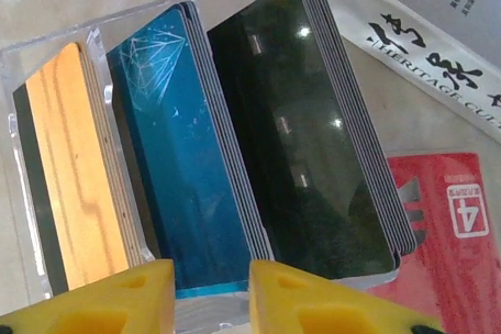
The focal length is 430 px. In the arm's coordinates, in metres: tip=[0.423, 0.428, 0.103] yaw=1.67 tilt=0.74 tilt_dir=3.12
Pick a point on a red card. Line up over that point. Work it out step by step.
Red card: at (458, 268)
Spot straight below the gripper: (198, 271)
Error right in the picture ≈ 0.112 m
Error up in the picture ≈ -0.002 m
Picture right, in the arm's axes = (cos(yaw), sin(yaw)) = (cos(1.67), sin(1.67)) = (-0.099, 0.995)
Picture up, in the arm's axes = (-sin(yaw), cos(yaw)) = (-0.995, -0.099)
Move = error right * picture right + error up * picture up = 0.112 * (-0.099, 0.995) + (-0.002) * (-0.995, -0.099) = (-0.009, 0.112) m
Target = tip + move = (0.423, 0.428) + (-0.009, 0.112) = (0.414, 0.540) m
Length of the move = sqrt((-0.009)^2 + 0.112^2) = 0.112 m
Lined up before moving (within 0.02 m)? 0.112 >= 0.02, so no
